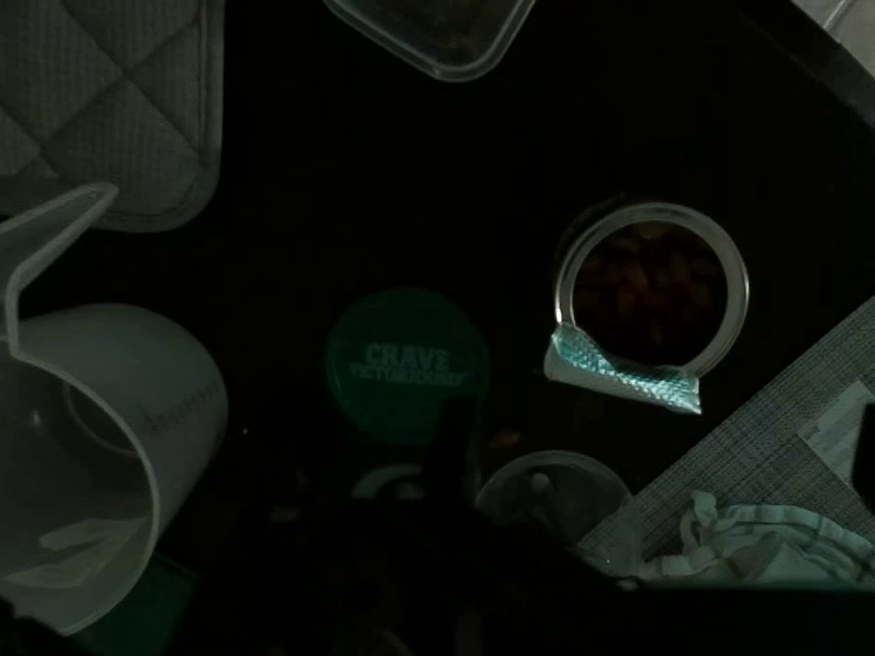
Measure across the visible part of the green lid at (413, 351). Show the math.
True span: about 8.6 cm
Edges: (343, 414), (460, 311)
Span in the image = sqrt((460 - 343)^2 + (414 - 311)^2) = 156 px
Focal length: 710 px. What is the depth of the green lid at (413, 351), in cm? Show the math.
Depth = focal length * true span / span in the image = 710 * 8.6 / 156 = 39.1 cm
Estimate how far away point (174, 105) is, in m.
0.323
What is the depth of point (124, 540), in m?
0.328
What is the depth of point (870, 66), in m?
1.016
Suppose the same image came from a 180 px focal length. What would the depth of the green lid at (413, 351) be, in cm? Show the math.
Depth = focal length * true span / span in the image = 180 * 8.6 / 156 = 9.9 cm
